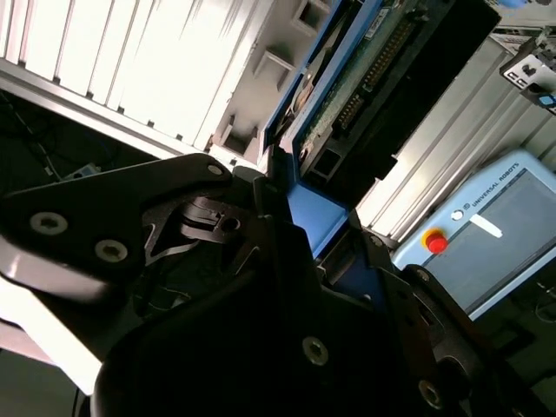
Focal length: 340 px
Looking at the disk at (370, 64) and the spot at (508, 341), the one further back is the spot at (508, 341).
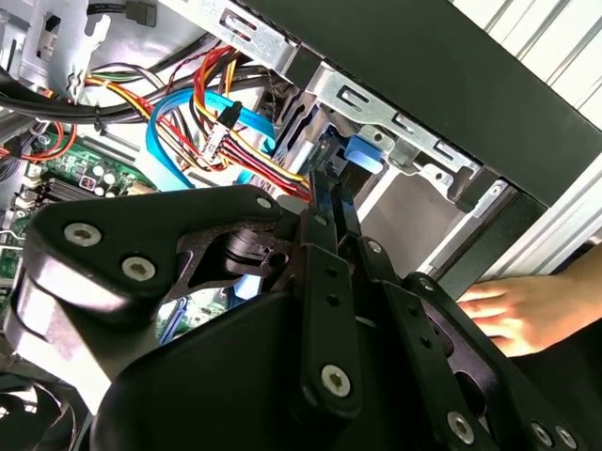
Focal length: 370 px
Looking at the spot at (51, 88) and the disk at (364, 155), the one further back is the spot at (51, 88).
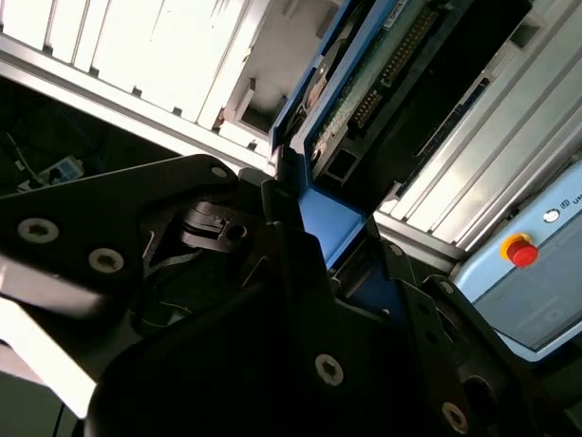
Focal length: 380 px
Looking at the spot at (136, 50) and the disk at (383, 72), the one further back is the spot at (136, 50).
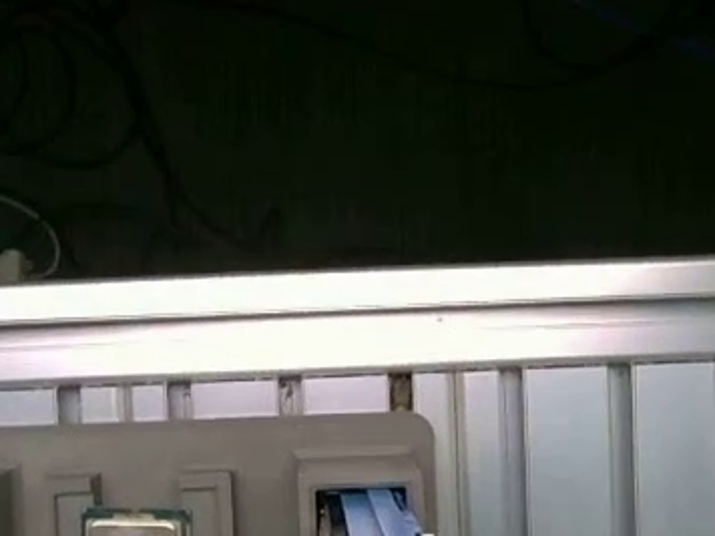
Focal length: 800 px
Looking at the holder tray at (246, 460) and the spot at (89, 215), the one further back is the spot at (89, 215).
